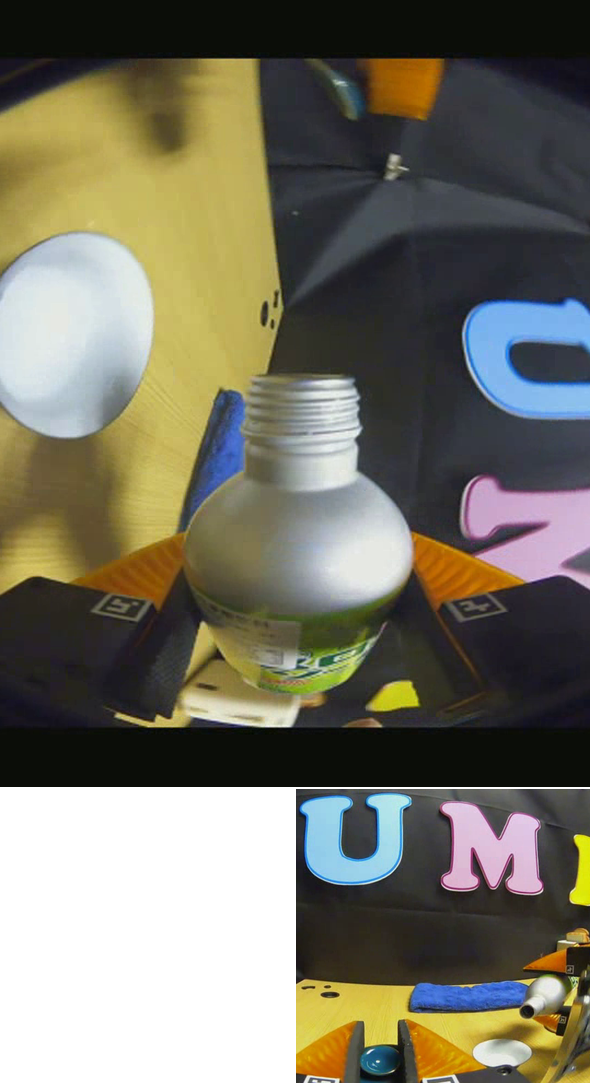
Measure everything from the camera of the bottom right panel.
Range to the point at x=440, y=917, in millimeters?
654 mm

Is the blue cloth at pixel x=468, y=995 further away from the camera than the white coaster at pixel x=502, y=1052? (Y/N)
Y

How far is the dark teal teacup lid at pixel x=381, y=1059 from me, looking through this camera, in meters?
0.107 m

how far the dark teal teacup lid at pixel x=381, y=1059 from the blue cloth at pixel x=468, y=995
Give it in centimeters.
51.2 cm

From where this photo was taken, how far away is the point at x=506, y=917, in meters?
0.710 m

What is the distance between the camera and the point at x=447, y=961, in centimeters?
70.6 cm

